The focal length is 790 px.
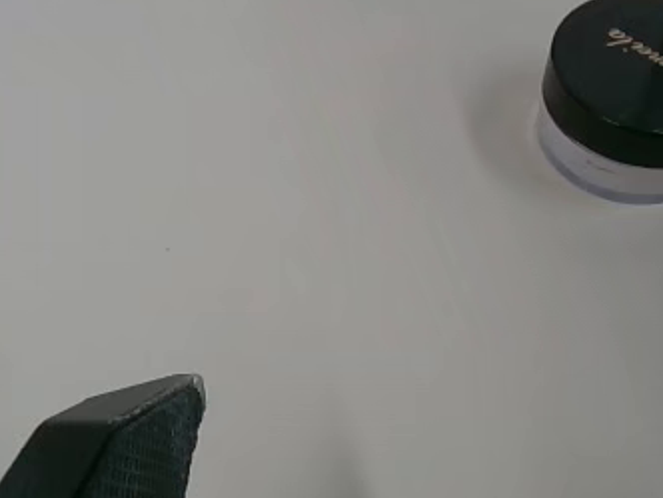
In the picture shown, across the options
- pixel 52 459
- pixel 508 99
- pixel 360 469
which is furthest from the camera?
pixel 508 99

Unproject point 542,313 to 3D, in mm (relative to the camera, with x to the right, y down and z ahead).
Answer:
(50, 15, 185)

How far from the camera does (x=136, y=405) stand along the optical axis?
0.265 ft

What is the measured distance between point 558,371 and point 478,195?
0.055 m

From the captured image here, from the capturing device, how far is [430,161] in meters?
0.215

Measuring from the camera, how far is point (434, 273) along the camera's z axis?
194 mm

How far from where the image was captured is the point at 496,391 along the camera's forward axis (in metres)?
0.173

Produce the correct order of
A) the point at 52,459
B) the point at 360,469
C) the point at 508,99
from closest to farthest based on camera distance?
the point at 52,459, the point at 360,469, the point at 508,99

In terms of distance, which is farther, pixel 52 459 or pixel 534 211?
pixel 534 211

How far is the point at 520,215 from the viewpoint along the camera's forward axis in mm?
202

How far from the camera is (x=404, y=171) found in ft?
0.701

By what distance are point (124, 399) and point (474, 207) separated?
0.137 meters

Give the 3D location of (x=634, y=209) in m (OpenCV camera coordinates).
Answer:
(0.078, -0.011, 0.200)

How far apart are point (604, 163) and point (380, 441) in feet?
0.283

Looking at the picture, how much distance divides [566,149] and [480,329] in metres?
0.051

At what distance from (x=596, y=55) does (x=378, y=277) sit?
78 millimetres

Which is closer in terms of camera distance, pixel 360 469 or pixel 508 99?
pixel 360 469

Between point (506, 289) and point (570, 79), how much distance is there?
0.176ft

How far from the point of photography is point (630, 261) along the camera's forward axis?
0.191 m

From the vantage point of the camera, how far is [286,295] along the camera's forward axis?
19.4cm

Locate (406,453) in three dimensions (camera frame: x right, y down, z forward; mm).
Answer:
(16, 44, 167)

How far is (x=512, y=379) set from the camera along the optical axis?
0.174m

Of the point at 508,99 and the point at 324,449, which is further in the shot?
the point at 508,99
